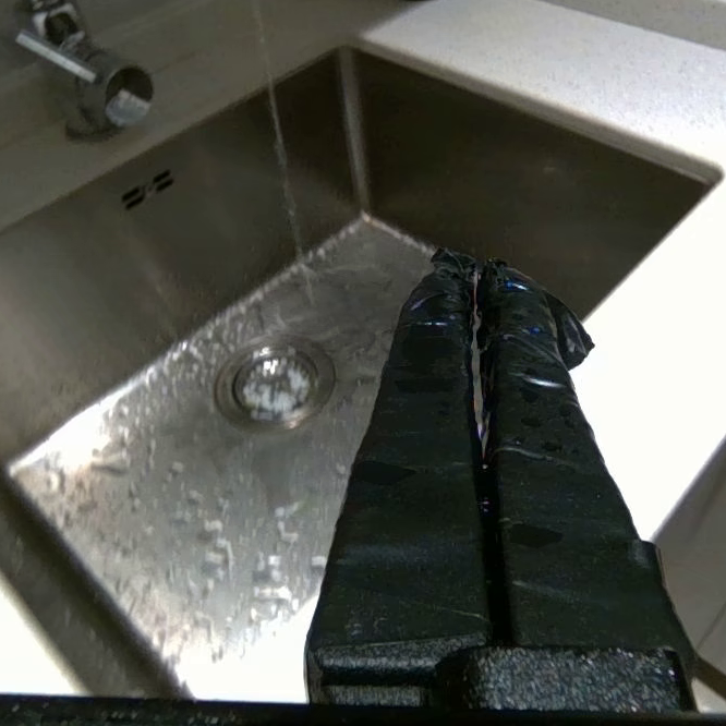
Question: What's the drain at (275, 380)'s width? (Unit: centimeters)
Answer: 11.5cm

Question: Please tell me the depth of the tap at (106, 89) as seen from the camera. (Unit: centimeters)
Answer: 49.6cm

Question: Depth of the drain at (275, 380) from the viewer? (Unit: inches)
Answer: 26.7in

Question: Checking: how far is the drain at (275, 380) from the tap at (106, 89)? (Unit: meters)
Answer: 0.295m

